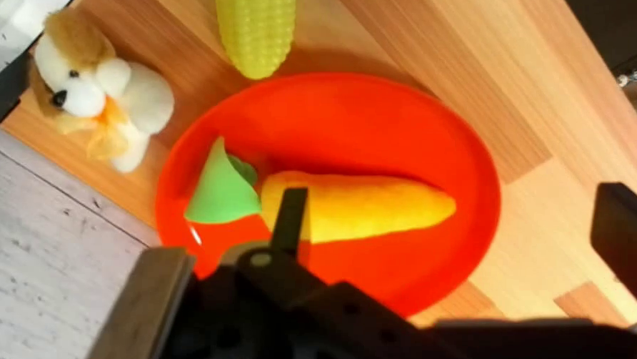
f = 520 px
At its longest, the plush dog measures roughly 2.4 in.
